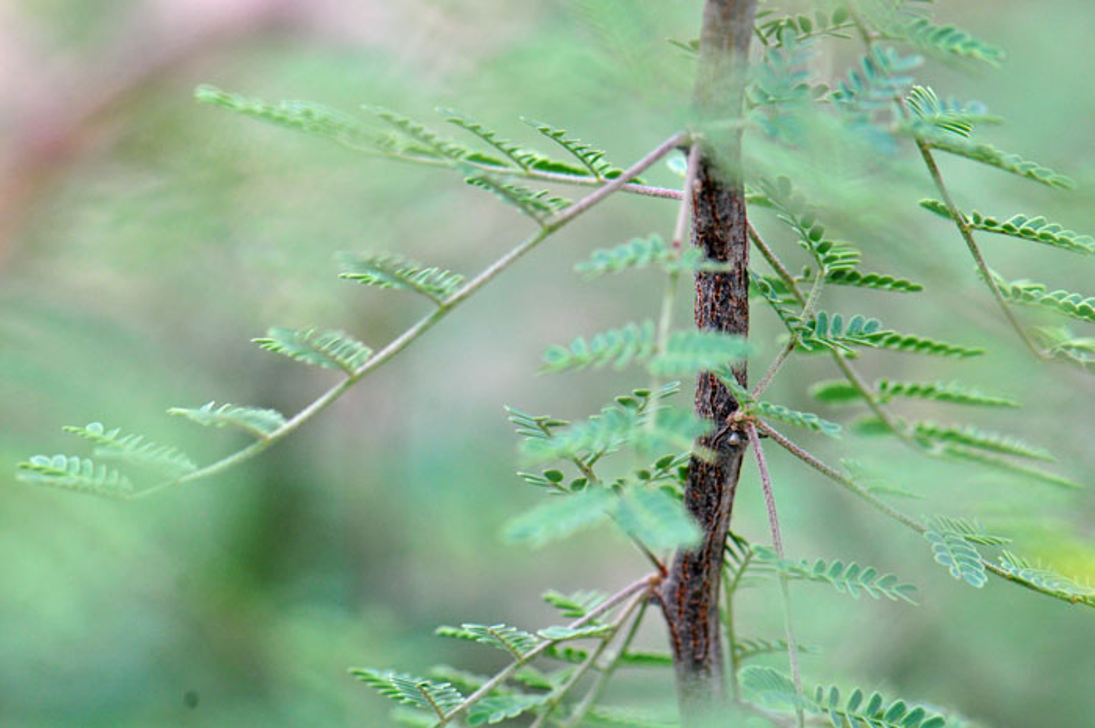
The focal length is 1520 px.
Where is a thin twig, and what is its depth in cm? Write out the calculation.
Location: (426, 320)
Edge pixels: (130, 498), (684, 136)
Span in the image = √((684 - 130)² + (498 - 136)²) = 662 px
Physical span ≈ 9.5 cm
Depth = focal length · physical span / span in the image = 1520 · 9.5 / 662 = 21.8 cm
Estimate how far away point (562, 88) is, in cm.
21.9
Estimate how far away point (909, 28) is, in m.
0.221
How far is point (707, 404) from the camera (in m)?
0.250
